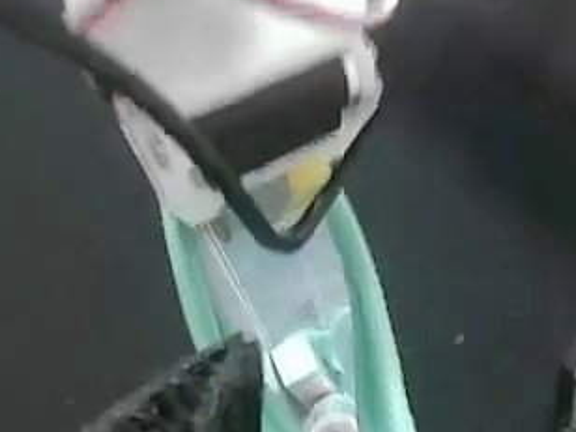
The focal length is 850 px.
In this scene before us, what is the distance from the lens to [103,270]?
0.40m

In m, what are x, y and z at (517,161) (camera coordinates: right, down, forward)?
(0.138, -0.033, 0.505)

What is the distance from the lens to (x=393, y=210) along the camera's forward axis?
1.509 ft

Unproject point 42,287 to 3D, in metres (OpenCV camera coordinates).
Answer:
(-0.108, 0.031, 0.382)

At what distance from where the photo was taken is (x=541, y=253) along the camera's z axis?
1.514ft

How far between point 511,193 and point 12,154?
0.27 m

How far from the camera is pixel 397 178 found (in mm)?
476

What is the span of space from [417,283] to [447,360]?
4.5 cm

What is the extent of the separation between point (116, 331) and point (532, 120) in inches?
11.82

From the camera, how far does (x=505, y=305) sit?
1.419ft

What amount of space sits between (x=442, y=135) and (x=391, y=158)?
4.2cm

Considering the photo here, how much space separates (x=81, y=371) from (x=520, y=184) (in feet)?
0.90

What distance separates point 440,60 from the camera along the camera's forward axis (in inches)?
21.80

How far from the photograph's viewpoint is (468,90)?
1.768ft

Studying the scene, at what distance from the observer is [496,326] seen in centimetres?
42.2

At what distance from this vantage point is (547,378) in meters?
0.41

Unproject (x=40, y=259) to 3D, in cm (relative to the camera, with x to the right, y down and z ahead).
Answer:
(-11.2, 1.9, 39.1)

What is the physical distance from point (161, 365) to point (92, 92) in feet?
0.56
